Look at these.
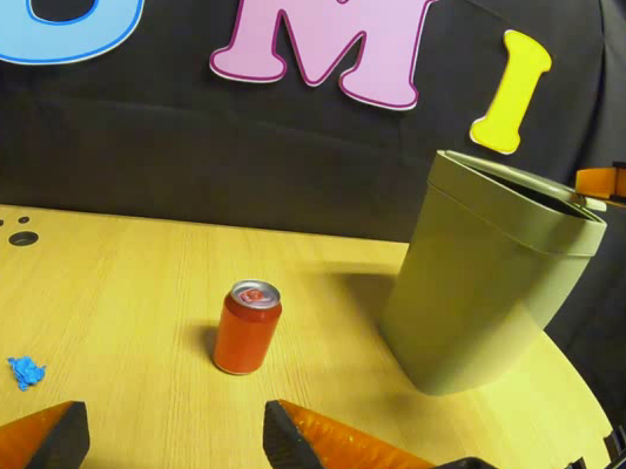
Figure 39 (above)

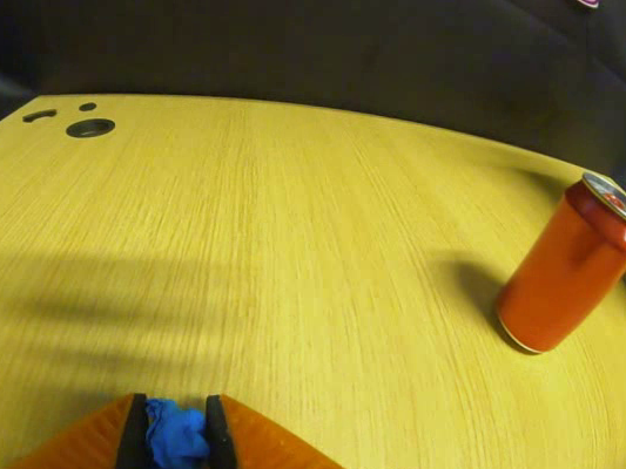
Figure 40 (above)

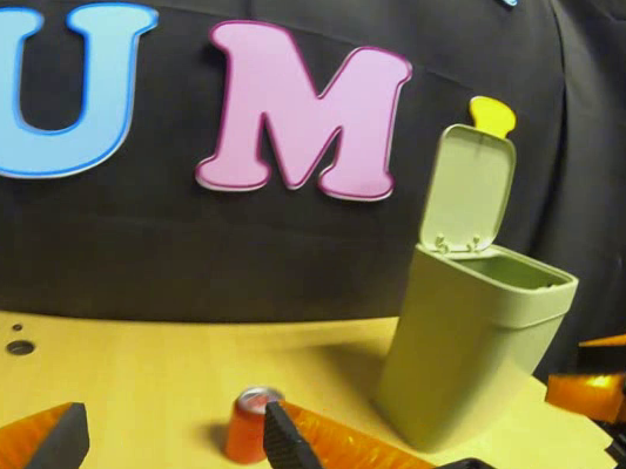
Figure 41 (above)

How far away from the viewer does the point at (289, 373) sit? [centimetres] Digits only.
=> 60.4
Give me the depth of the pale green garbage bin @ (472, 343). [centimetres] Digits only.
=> 39.1
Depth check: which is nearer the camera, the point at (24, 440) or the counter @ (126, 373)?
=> point at (24, 440)
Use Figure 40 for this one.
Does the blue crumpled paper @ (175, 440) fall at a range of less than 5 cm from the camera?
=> No.
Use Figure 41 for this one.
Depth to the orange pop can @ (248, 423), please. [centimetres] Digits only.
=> 34.5
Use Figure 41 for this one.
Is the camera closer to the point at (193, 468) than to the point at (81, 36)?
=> Yes.
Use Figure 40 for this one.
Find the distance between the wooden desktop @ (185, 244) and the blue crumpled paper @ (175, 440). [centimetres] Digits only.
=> 14.3
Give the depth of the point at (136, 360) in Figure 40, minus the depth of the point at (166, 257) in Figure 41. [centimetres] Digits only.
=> -45.5
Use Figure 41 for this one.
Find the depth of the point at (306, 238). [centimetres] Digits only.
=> 67.5
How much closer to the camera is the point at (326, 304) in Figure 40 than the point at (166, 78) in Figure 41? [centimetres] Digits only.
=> 28.1
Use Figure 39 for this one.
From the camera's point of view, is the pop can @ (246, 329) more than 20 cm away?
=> Yes.
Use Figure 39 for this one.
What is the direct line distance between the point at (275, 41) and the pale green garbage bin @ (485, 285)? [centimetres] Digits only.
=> 46.3
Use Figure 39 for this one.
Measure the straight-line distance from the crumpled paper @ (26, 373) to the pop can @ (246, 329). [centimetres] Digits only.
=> 23.8
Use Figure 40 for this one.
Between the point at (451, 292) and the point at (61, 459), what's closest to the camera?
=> point at (61, 459)
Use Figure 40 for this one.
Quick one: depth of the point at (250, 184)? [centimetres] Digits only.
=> 29.4
